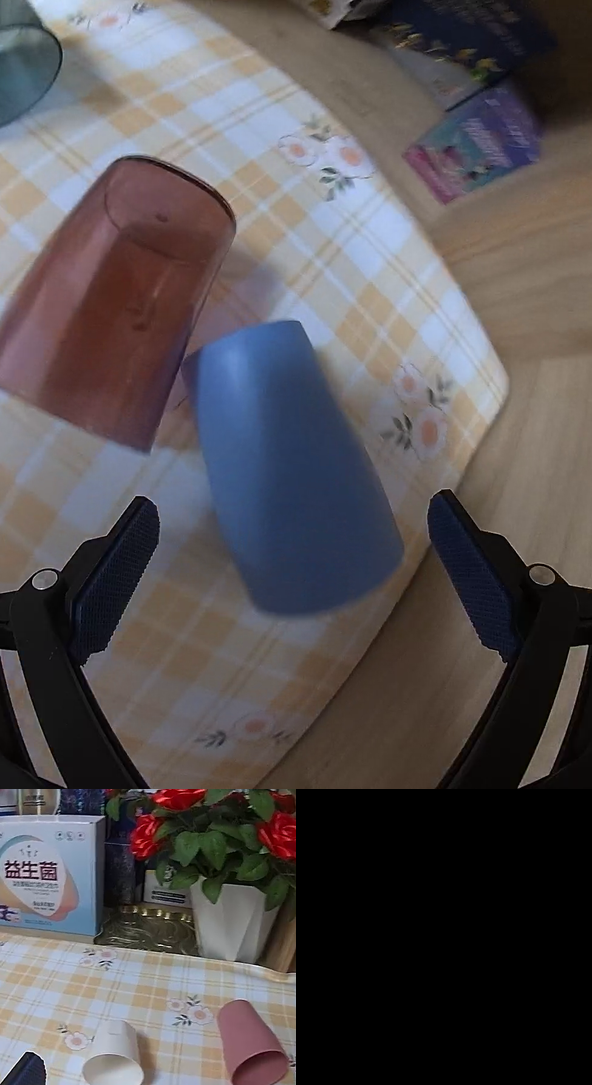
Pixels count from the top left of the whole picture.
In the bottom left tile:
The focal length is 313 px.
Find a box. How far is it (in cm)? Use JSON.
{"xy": [43, 875], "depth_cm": 54.8}
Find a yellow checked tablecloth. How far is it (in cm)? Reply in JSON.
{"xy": [20, 992], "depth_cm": 43.0}
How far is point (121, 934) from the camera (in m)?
0.635
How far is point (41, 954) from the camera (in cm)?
50.8
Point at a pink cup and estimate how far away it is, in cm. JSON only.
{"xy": [252, 1046], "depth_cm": 31.8}
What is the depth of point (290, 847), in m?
0.332
